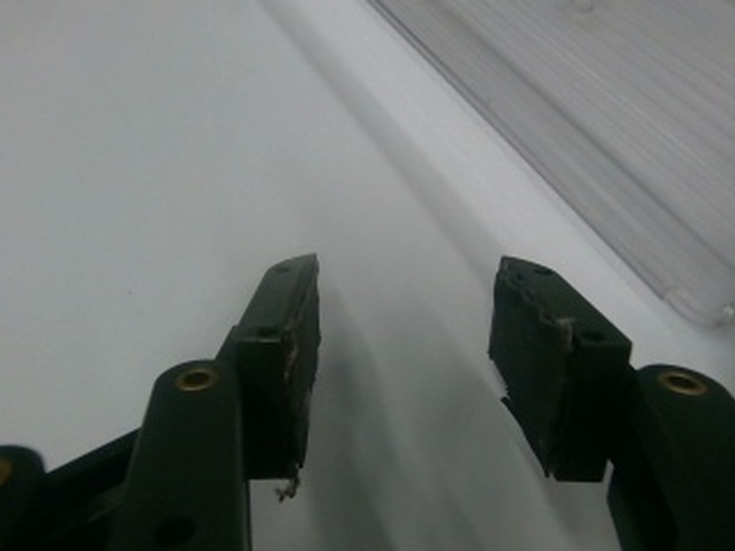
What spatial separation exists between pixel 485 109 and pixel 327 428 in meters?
0.119

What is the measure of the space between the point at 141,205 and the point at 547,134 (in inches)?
5.04

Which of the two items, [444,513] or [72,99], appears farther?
[72,99]

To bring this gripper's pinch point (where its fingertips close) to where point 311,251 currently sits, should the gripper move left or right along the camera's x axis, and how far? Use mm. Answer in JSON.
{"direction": "left", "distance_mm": 22}

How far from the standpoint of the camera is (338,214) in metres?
0.141

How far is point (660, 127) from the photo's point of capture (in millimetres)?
170

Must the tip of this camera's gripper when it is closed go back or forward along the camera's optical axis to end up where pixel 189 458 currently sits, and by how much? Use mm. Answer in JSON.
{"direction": "back", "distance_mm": 57}

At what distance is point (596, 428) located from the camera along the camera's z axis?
75mm

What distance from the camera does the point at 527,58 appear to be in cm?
18.7

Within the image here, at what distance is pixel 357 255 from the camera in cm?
13.3

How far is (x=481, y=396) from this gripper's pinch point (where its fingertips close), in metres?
0.029

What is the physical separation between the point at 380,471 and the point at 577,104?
0.141 m

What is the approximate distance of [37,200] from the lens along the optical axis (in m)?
0.136

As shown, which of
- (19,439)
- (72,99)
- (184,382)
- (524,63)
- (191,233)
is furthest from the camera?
(524,63)

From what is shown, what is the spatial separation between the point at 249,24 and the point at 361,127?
7.2 cm

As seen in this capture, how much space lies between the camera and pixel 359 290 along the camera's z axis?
12.7 centimetres

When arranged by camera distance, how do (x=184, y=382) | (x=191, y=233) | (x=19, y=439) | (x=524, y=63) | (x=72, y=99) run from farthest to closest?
(x=524, y=63), (x=72, y=99), (x=191, y=233), (x=19, y=439), (x=184, y=382)

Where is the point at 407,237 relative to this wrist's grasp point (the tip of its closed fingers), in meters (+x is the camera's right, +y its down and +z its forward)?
(0.004, -0.017, 0.025)

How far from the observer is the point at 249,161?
0.490ft

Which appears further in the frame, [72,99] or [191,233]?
[72,99]

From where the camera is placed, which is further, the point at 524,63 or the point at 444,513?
the point at 524,63

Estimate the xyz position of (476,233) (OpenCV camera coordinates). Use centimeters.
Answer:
(3.0, -1.2, 14.0)

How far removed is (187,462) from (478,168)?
125 mm

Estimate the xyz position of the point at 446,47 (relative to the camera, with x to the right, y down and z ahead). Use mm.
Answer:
(30, -86, 188)

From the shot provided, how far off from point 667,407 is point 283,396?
51mm

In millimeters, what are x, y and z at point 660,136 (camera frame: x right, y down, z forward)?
(98, -46, 167)

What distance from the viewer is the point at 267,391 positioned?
73 millimetres
